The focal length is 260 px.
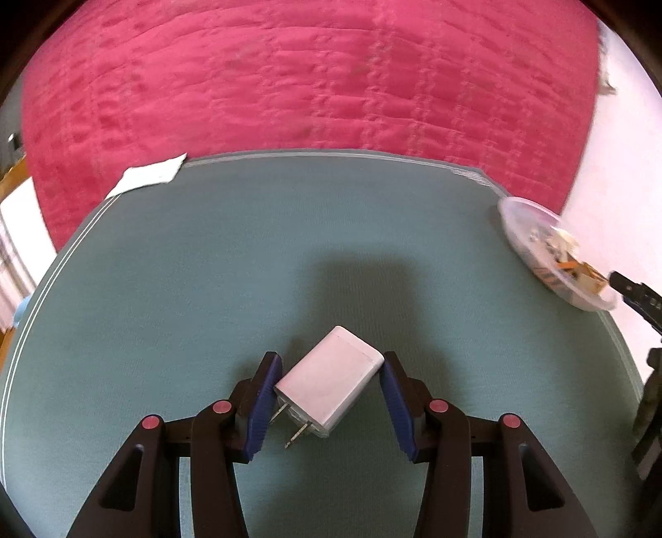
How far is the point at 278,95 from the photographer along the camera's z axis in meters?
0.354

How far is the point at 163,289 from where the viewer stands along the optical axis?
17.3 cm

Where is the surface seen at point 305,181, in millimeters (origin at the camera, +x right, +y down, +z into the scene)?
(-36, -145, 318)

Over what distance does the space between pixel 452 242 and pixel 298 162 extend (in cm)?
26.6

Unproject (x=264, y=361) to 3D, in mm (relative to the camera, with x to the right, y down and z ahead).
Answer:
(-30, 31, 107)

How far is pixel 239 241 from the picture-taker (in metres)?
0.220

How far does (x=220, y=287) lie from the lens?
18.0cm

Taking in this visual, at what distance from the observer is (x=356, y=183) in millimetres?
323

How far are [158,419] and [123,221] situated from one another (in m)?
0.312

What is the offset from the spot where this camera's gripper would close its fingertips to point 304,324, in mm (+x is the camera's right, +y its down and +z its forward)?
(-18, -13, 34)

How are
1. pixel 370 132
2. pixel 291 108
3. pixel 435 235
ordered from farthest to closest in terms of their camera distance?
pixel 370 132 > pixel 291 108 > pixel 435 235

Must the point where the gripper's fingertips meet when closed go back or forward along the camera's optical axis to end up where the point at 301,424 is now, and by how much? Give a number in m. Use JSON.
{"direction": "back", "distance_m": 0.022}

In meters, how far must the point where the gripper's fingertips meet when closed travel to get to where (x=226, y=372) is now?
0.064

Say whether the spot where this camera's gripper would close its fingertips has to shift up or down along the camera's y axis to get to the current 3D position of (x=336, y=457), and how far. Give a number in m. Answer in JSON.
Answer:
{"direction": "down", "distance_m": 0.049}

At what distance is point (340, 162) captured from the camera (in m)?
0.381

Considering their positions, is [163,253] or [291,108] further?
[291,108]

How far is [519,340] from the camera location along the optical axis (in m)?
0.164

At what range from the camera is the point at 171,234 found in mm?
224

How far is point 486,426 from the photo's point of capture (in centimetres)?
6.7

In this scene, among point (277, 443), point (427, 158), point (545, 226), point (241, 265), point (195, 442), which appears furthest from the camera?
point (427, 158)

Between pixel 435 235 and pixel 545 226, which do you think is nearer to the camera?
pixel 435 235

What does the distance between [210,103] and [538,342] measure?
22.96 inches

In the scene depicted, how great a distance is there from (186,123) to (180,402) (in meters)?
0.482

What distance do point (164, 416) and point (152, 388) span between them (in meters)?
0.021

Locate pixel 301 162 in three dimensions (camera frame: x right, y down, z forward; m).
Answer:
(-0.051, -0.203, 0.368)

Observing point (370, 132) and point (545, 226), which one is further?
point (370, 132)

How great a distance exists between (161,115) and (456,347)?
1.909 ft
